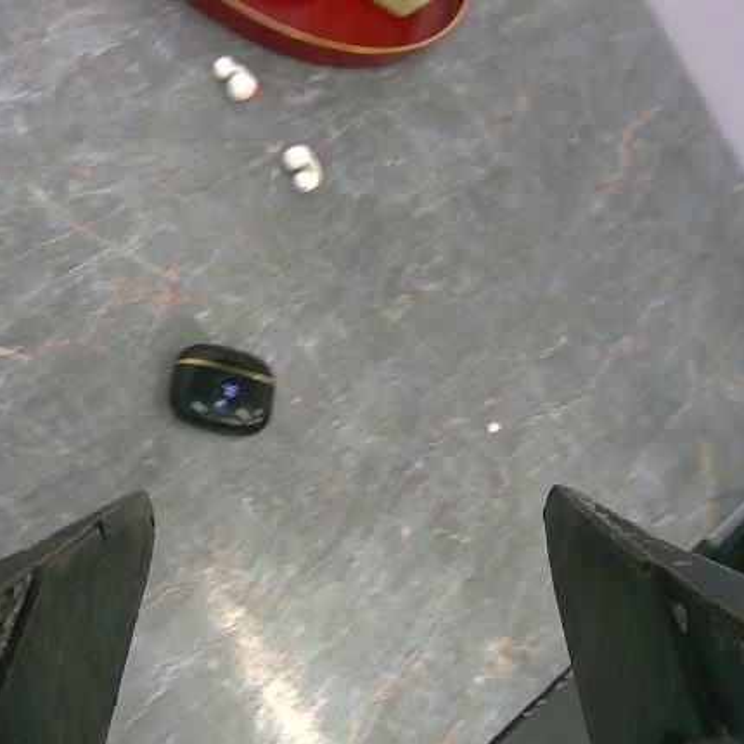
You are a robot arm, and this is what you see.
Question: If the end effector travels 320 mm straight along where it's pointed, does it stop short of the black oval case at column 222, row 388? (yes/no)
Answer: no

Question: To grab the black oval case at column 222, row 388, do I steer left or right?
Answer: Confirmed: left.

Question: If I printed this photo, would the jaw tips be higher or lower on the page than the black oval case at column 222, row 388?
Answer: The jaw tips are lower in the photo.

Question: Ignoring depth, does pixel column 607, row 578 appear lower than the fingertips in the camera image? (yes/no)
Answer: Yes.

